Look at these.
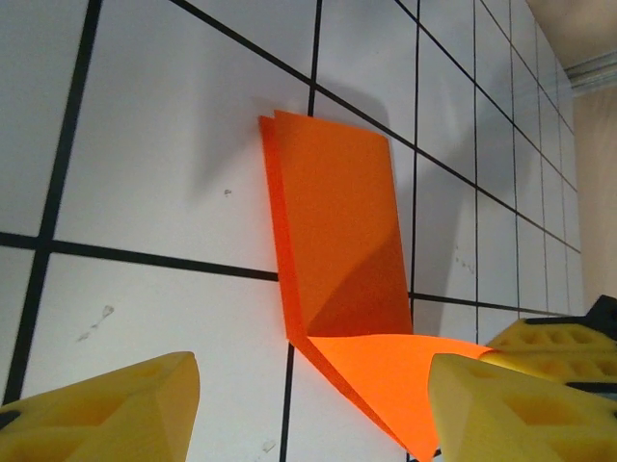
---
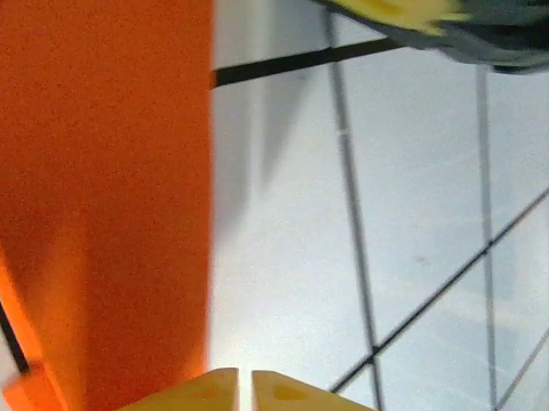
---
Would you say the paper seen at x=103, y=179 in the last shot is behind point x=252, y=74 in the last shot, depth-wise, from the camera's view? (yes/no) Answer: No.
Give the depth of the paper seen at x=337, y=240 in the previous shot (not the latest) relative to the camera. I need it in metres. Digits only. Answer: 0.185
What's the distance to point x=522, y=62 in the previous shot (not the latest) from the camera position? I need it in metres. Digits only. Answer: 0.458
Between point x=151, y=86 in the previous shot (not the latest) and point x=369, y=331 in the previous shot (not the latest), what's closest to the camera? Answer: point x=151, y=86 in the previous shot (not the latest)
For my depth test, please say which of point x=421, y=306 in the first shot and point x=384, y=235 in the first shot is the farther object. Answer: point x=421, y=306 in the first shot
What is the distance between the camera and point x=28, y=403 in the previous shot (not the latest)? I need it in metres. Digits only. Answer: 0.067
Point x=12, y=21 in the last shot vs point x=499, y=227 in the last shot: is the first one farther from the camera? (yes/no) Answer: No.
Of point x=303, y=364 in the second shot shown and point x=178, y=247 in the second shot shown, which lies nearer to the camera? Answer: point x=178, y=247 in the second shot shown
